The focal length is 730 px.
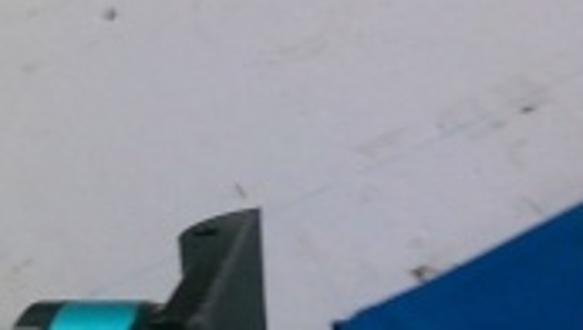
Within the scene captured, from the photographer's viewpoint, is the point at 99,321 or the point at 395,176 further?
the point at 395,176

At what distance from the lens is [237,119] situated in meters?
0.234

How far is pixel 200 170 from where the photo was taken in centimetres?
21.9

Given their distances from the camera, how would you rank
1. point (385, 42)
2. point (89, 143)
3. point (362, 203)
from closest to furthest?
point (362, 203) < point (89, 143) < point (385, 42)

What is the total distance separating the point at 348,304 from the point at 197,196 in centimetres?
5.6

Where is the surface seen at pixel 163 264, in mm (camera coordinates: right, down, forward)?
(-33, 27, 196)

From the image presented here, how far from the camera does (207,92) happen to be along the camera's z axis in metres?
0.245

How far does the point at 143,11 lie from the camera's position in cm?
27.7

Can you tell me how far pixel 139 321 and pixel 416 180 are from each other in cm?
14.1

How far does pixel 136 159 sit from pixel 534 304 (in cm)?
12.2

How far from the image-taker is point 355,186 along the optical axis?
212 mm

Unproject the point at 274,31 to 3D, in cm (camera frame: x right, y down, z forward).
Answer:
(-0.5, -4.6, 26.6)

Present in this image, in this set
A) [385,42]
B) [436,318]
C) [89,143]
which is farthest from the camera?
[385,42]

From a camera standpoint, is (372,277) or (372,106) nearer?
(372,277)

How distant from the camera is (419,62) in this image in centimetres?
25.0

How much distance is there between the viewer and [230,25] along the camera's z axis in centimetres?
27.0

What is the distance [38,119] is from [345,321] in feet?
0.403

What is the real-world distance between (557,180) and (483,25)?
0.254ft

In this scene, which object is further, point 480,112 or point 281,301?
point 480,112

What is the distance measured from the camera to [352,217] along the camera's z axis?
0.203 meters

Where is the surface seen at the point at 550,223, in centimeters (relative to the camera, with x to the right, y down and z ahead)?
(7.1, 1.6, 19.3)

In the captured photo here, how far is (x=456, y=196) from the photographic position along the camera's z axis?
20.7cm
